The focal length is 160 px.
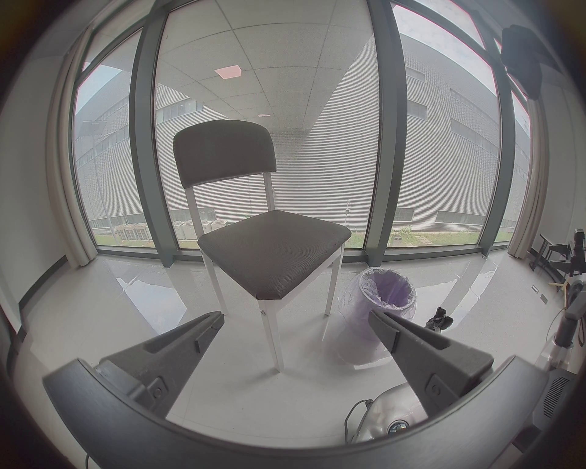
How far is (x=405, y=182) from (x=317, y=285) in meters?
0.854

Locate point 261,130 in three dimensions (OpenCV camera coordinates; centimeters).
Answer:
(-12.2, -41.3, 54.5)

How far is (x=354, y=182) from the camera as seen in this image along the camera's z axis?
0.874 m

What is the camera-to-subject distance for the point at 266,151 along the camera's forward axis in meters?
0.585

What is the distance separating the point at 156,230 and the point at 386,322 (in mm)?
1243

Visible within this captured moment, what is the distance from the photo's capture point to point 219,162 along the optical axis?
18.13 inches

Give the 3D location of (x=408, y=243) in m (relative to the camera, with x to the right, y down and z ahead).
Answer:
(0.891, 0.056, 1.055)

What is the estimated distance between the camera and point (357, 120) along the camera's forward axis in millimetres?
710

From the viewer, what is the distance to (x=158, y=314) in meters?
0.622

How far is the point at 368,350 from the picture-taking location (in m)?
0.513

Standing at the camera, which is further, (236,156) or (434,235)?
(434,235)

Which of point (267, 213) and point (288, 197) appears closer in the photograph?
point (267, 213)

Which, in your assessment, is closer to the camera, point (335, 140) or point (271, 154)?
point (271, 154)

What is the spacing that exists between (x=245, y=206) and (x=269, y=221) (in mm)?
464

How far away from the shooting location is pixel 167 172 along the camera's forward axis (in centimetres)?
84.7

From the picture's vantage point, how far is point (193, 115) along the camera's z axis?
696mm

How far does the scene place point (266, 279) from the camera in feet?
0.955

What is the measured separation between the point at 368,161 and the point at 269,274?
86.4 cm

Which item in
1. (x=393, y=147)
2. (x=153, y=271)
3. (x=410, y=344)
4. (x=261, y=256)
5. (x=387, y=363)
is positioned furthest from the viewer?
(x=153, y=271)

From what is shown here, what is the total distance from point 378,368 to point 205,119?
1.463 meters

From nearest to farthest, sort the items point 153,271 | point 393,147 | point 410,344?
1. point 410,344
2. point 393,147
3. point 153,271

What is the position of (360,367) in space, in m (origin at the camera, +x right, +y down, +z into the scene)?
(0.254, 0.490, 0.458)

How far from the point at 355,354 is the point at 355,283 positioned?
0.289 metres
